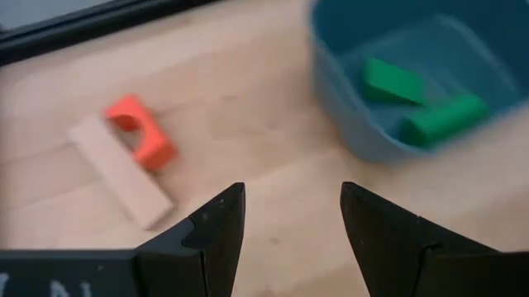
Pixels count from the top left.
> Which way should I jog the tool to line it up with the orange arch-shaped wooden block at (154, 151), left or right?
left
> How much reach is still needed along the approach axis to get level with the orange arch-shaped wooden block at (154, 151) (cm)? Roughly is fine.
roughly 10 centimeters
